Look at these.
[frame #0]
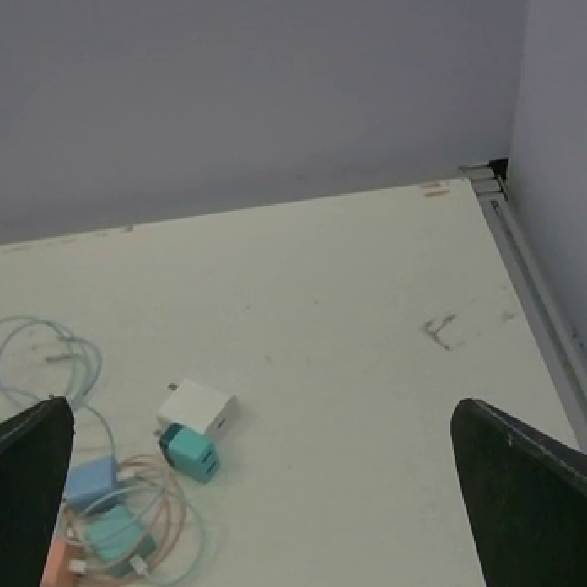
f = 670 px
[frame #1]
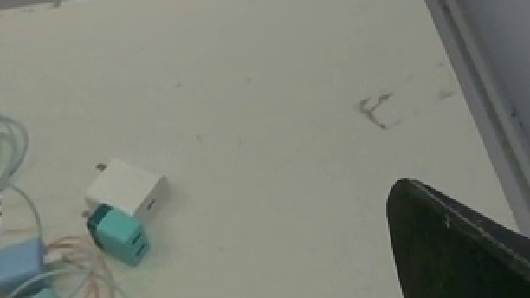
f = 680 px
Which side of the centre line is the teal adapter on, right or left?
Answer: left
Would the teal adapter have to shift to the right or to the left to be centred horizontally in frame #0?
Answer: right
